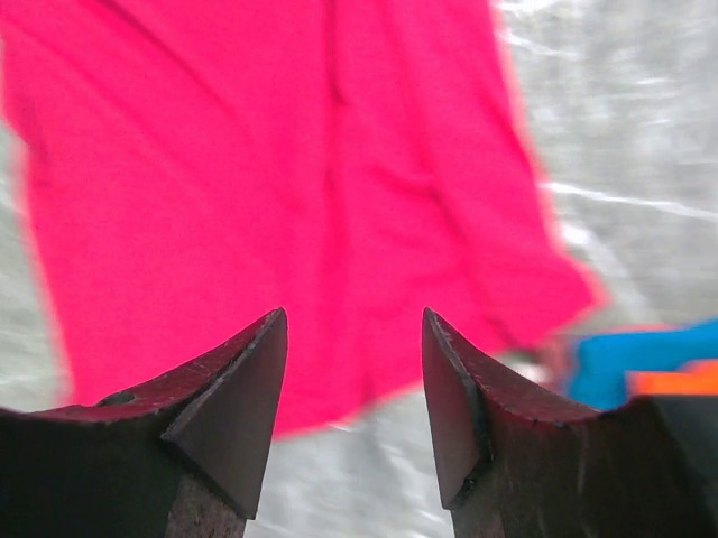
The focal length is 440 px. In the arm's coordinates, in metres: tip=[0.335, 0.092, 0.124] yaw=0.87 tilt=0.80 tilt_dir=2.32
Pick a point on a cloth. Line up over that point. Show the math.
Cloth: pixel (236, 159)
Going straight down, the gripper lands at: (338, 283)
Gap right in the image ≈ -0.057 m
Gap up in the image ≈ 0.071 m
Image right, in the arm's axes = (cos(yaw), sin(yaw)) = (cos(0.87), sin(0.87)) = (0.645, 0.764)
Image up, in the arm's axes = (-sin(yaw), cos(yaw)) = (-0.764, 0.645)
Move = gap right * image right + gap up * image up = -0.057 * (0.645, 0.764) + 0.071 * (-0.764, 0.645) = (-0.091, 0.002) m
Target = tip + move = (0.335, 0.092) + (-0.091, 0.002) = (0.244, 0.094) m
Distance to move = sqrt((-0.091)^2 + 0.002^2) = 0.091 m
Lined up before the move (within 0.02 m)? 0.091 >= 0.02, so no
